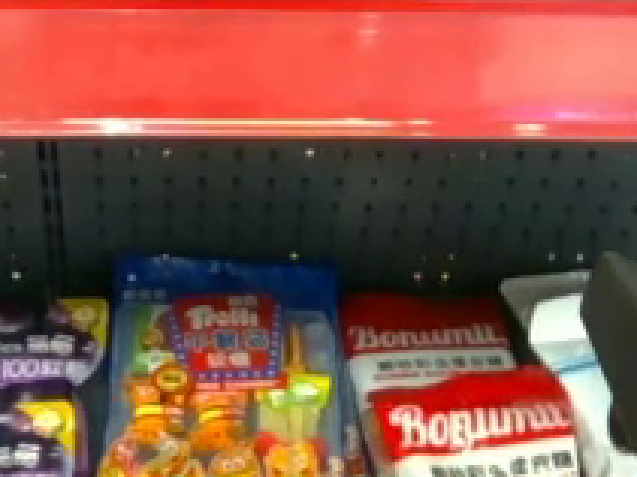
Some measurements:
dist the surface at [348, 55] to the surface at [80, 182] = 0.468 m
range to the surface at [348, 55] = 0.296 m
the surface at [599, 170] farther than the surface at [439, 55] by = 0.488 m
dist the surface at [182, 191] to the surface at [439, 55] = 0.465 m
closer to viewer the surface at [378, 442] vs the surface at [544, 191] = the surface at [378, 442]
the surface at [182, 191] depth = 0.744 m
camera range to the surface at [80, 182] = 0.726 m
